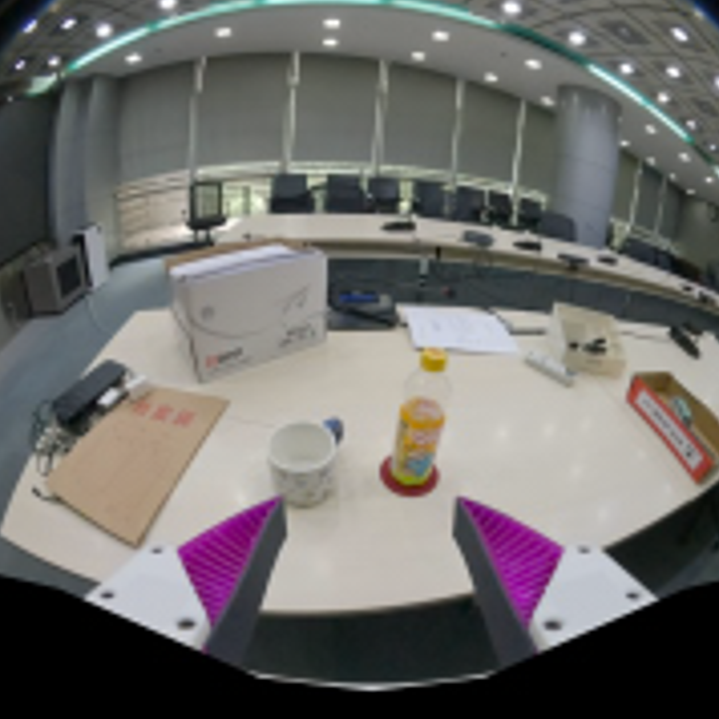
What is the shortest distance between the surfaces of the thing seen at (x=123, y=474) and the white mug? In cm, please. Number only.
14.3
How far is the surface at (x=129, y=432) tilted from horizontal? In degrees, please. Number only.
1
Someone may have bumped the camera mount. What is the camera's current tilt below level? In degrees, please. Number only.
32
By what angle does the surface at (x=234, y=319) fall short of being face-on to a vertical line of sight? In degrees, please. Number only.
88
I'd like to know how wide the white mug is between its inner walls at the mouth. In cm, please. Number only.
8.9
